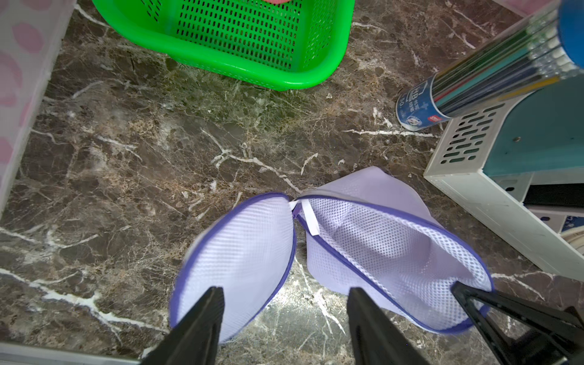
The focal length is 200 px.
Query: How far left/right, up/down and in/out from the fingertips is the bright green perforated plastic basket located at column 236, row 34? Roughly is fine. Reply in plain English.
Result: The end effector reaches the bright green perforated plastic basket located at column 236, row 34 with its fingertips after moving 7 centimeters to the left, 13 centimeters up and 30 centimeters forward.
